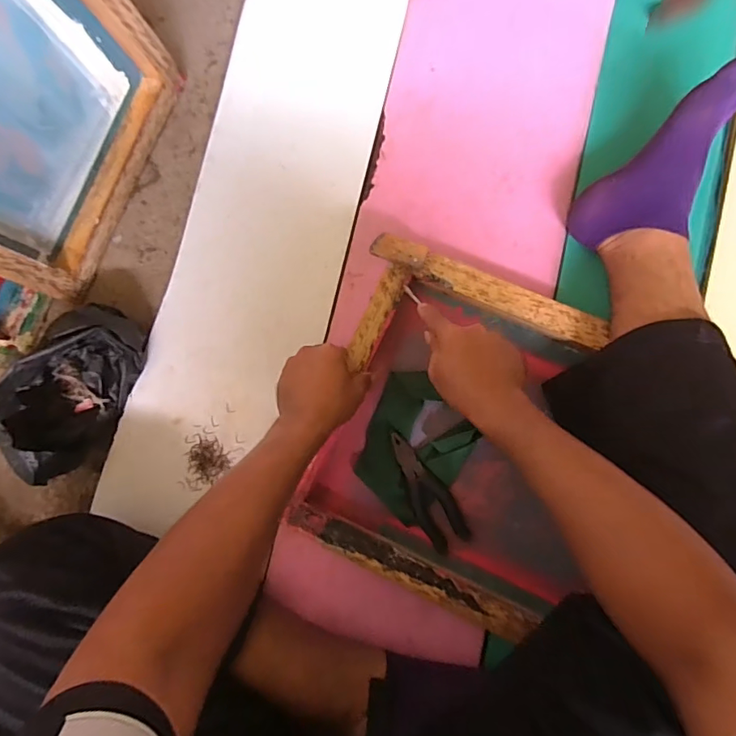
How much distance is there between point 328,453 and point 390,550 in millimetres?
133

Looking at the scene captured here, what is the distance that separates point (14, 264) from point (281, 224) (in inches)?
12.46

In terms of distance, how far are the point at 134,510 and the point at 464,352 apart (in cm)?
45.5

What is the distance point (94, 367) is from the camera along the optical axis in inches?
24.49

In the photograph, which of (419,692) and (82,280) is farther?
(82,280)

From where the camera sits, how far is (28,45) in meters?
0.525

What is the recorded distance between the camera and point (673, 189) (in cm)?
52.5

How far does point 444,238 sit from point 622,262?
0.214 m

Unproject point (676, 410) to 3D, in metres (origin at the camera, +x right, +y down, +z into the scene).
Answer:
(0.305, 0.041, 0.478)

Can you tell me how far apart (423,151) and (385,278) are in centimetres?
20.0

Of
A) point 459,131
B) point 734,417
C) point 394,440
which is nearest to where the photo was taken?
point 734,417

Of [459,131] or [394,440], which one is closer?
[394,440]

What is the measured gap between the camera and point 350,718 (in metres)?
0.489

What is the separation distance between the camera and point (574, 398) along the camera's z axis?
555mm

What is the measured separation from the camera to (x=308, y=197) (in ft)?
2.137

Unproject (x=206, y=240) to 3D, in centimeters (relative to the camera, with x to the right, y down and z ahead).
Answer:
(-22.0, -17.5, 65.7)

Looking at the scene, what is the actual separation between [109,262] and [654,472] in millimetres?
725

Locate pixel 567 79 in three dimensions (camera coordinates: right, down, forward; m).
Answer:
(0.258, -0.372, 0.621)

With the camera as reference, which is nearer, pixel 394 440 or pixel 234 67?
pixel 394 440

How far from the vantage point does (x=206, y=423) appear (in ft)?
2.045

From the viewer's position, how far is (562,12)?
628 millimetres

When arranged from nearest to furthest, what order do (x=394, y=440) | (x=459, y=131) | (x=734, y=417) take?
(x=734, y=417), (x=394, y=440), (x=459, y=131)

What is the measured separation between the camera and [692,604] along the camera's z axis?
1.065ft
